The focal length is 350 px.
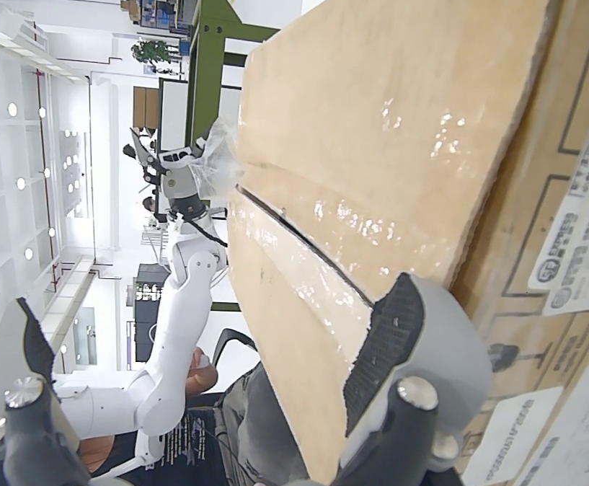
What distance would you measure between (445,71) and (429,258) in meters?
0.05

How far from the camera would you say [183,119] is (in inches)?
66.31

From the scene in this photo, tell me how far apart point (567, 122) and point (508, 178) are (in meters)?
0.02

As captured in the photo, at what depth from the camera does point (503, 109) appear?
0.09m

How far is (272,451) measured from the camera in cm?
74.5

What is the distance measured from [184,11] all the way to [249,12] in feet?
7.13

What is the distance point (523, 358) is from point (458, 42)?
0.09m

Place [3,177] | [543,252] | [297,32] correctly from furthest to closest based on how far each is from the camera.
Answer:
1. [3,177]
2. [297,32]
3. [543,252]

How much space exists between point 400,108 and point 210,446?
102.9 centimetres

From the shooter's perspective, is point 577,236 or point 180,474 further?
point 180,474

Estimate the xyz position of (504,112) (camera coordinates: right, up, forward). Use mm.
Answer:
(46, 29, 87)

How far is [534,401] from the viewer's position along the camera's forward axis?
12.1cm

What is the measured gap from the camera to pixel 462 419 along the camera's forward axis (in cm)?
8.1

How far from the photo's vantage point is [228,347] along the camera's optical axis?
1.16 meters

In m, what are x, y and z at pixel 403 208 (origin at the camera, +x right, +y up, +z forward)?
(0.034, 0.011, 0.120)

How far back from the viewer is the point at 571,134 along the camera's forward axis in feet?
0.28

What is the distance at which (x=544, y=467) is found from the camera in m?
0.14

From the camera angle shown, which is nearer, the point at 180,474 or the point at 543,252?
the point at 543,252

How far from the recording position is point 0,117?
15.275 feet

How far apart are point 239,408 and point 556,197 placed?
3.172 ft

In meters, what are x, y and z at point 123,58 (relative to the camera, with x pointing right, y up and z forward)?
(-2.942, 3.227, 5.647)

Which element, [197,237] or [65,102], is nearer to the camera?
[197,237]

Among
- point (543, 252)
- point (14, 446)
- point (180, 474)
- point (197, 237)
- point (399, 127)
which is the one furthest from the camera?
point (180, 474)
